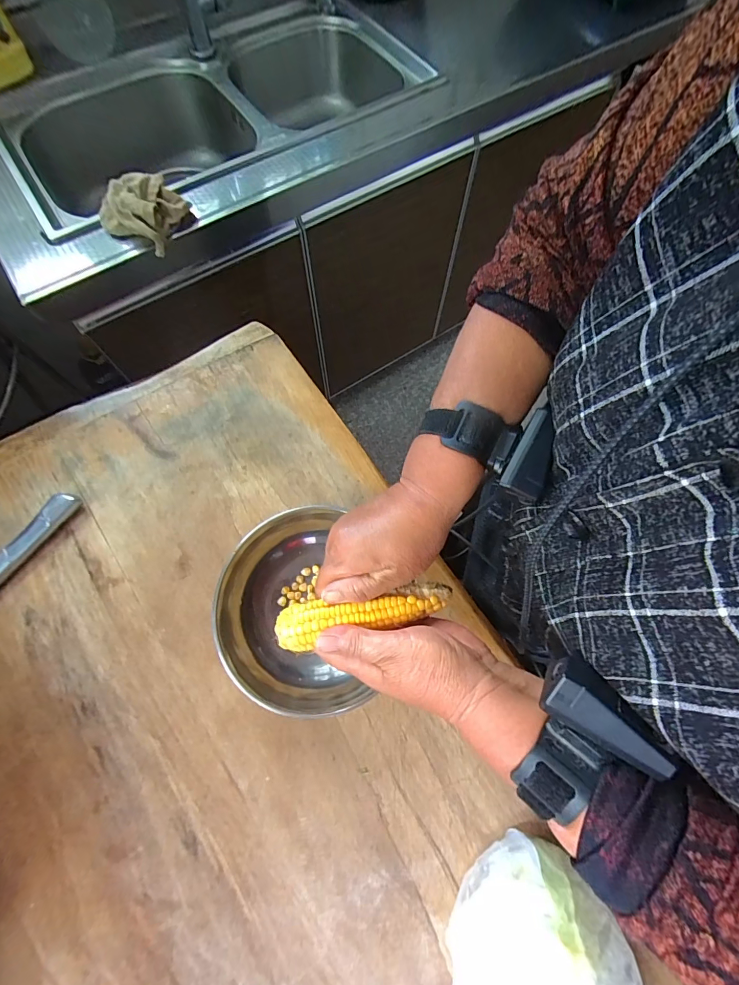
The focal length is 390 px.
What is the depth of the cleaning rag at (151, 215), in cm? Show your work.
Edge pixels: (109, 183), (190, 218)
Real size ≈ 13.1 cm
Size in pixels = √((190 - 109)² + (218 - 183)²) = 88 px
Depth = focal length × real size / size in pixels = 390 × 13.1 / 88 = 58.1 cm
